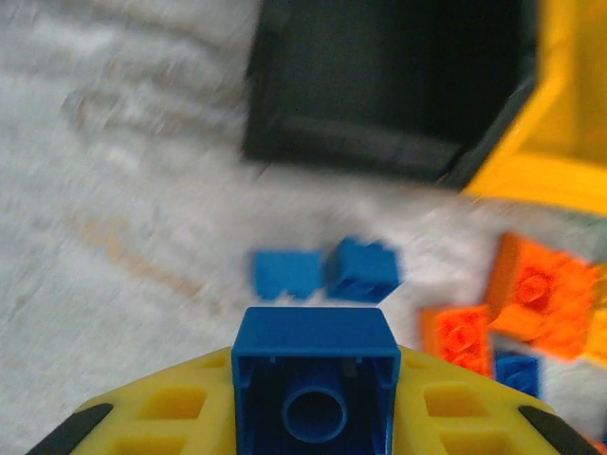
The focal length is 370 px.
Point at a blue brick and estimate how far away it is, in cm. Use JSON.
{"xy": [291, 272], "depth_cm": 17.3}
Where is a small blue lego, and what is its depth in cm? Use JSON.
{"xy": [517, 370], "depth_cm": 21.6}
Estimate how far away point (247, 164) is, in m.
0.202
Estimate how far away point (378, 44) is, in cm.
22.4
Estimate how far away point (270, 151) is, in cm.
17.0
